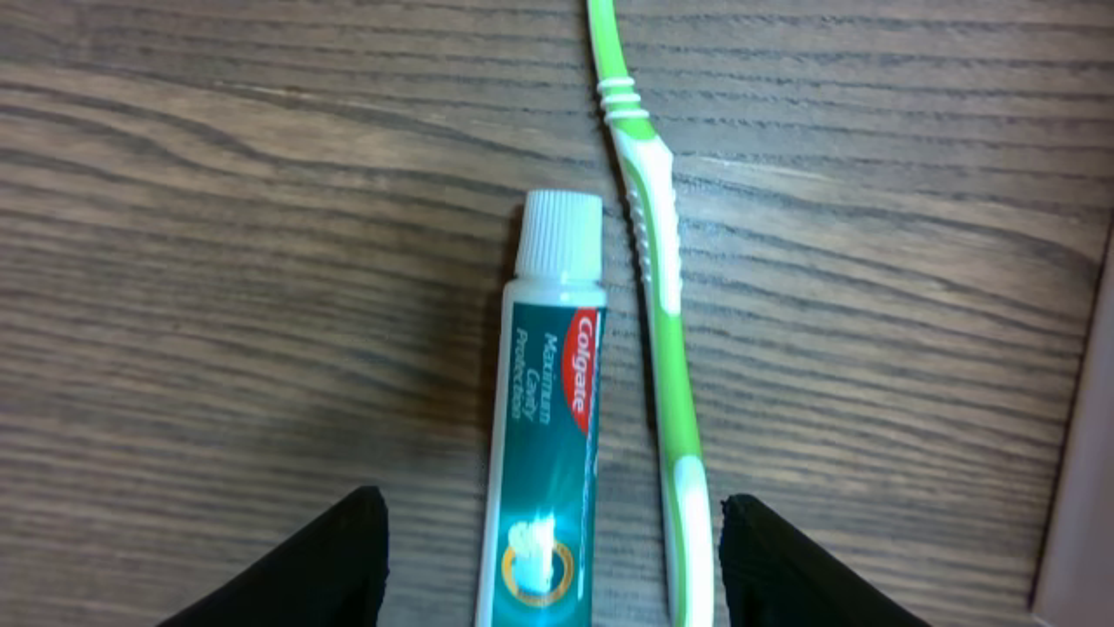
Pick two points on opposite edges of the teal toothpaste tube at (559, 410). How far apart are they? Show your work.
Physical span ≈ 1.9 cm
Endpoints: (496, 407), (595, 412)
Span in pixels = sqrt((595 - 496)^2 + (412 - 407)^2) = 99 px
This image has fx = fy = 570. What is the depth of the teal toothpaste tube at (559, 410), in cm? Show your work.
Distance = focal length * physical span / span in pixels = 570 * 1.9 / 99 = 10.9 cm
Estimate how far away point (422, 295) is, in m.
0.127
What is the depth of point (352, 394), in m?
0.128
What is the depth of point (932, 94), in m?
0.129
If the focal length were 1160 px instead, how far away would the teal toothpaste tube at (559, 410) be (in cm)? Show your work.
Distance = focal length * physical span / span in pixels = 1160 * 1.9 / 99 = 22.3 cm
